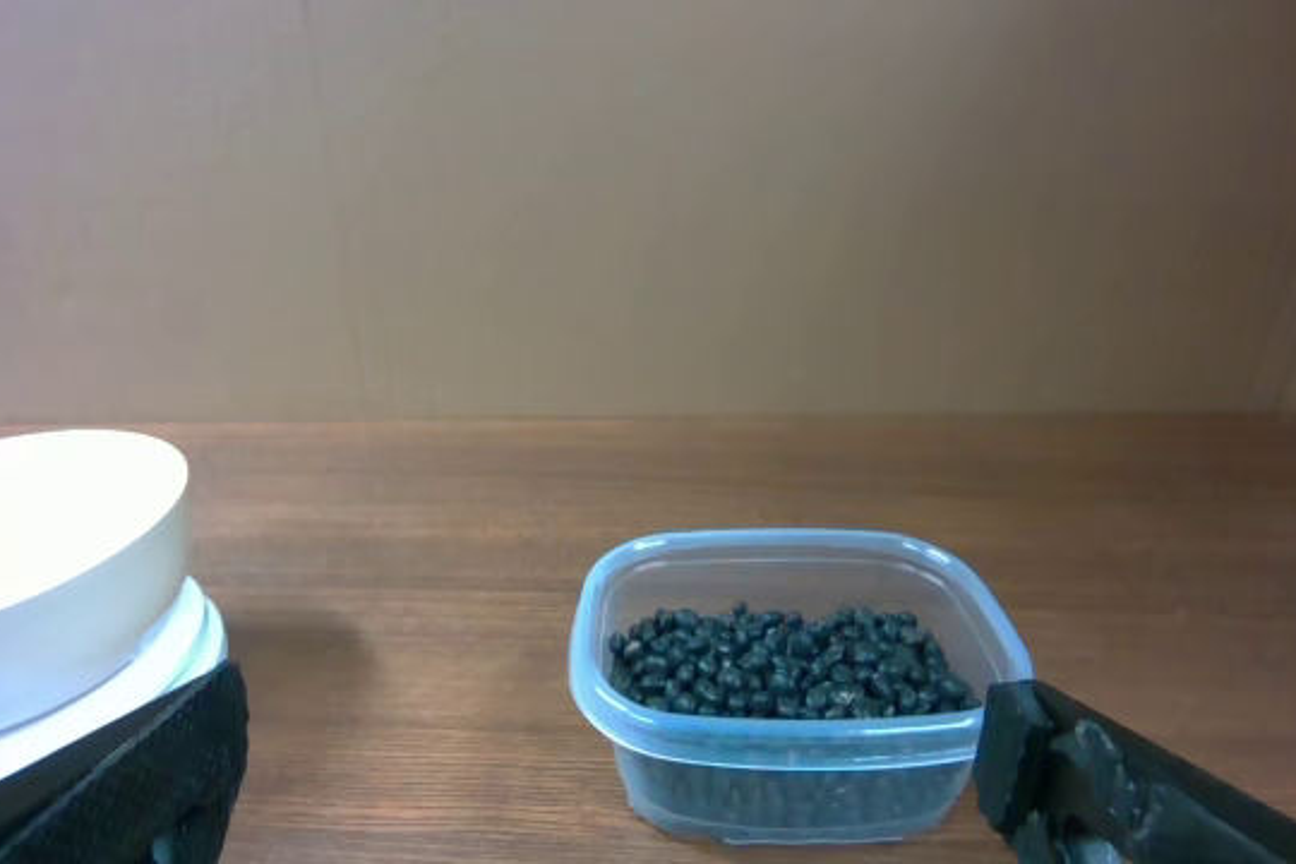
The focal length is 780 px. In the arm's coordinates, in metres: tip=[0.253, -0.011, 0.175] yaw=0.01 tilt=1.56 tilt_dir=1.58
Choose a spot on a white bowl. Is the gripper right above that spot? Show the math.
White bowl: pixel (27, 536)
Going straight down, the gripper lands: below the image
Gap right in the image ≈ -0.301 m
Gap up in the image ≈ 0.249 m
Image right, in the arm's axes = (cos(yaw), sin(yaw)) = (cos(0.01), sin(0.01)) = (1.000, 0.010)
Image up, in the arm's axes = (-sin(yaw), cos(yaw)) = (-0.010, 1.000)
Move = gap right · image right + gap up · image up = -0.301 · (1.000, 0.010) + 0.249 · (-0.010, 1.000) = (-0.303, 0.246) m
Goal = tip + move = (0.253, -0.011) + (-0.303, 0.246) = (-0.050, 0.235) m
Length of the move = √((-0.303)² + 0.246²) = 0.390 m
Lined up (within 0.02 m)? 0.390 ≥ 0.02, so no
